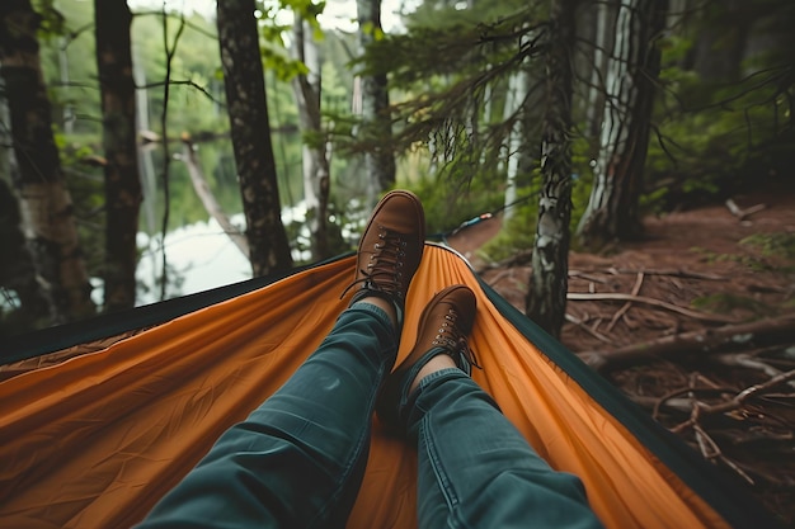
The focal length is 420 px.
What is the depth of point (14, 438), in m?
0.443
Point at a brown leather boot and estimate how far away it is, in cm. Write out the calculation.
Location: (428, 345)
Edge pixels: (382, 423), (471, 291)
Size in pixels = sqrt((471 - 382)^2 + (423 - 291)^2) = 159 px
Real size: about 24.1 cm
Distance from the camera = focal length * real size / size in pixels = 420 * 24.1 / 159 = 63.7 cm
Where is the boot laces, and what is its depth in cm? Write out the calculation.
Location: (384, 264)
Edge pixels: (376, 289), (394, 231)
Size in pixels = sqrt((394 - 376)^2 + (289 - 231)^2) = 61 px
Real size: about 10.7 cm
Distance from the camera = focal length * real size / size in pixels = 420 * 10.7 / 61 = 73.7 cm
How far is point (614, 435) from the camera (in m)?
0.467
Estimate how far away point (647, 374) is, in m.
0.783
